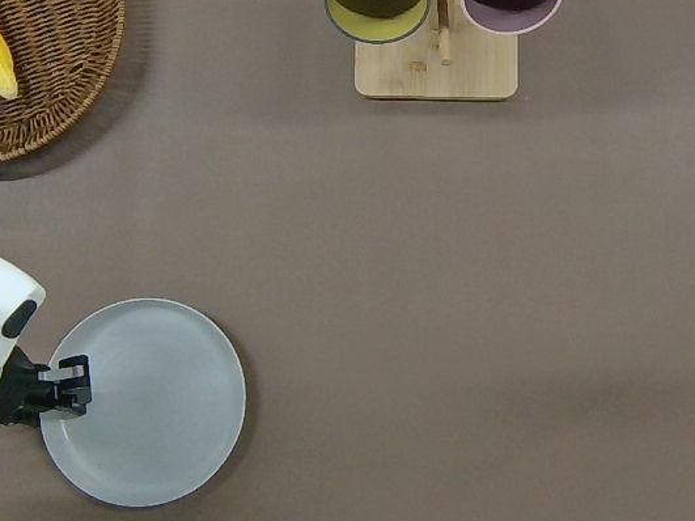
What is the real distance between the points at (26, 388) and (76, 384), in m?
0.041
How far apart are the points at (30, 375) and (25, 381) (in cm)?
1.1
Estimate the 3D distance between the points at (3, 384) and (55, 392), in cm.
9.7
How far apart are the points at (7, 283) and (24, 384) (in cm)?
9.2
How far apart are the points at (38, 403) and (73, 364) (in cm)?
4.4
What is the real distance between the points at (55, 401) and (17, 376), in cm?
8.0
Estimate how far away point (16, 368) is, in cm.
69.8
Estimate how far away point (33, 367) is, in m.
0.726
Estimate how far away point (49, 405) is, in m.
0.762
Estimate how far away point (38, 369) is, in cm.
73.9
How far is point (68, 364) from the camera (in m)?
0.760
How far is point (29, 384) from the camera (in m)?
0.715
